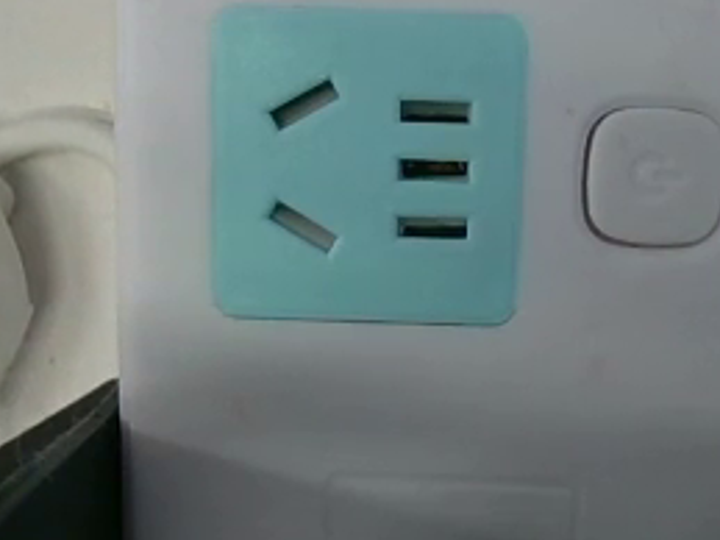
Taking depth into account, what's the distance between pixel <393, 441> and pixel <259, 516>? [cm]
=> 1.8cm.
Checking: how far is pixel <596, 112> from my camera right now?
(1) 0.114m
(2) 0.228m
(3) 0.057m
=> 1
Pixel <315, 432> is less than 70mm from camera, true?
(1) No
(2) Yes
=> 1
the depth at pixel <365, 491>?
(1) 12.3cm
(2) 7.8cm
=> 1
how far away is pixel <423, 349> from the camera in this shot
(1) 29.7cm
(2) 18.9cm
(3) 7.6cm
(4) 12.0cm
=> 4
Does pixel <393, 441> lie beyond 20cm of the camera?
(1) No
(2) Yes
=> 1
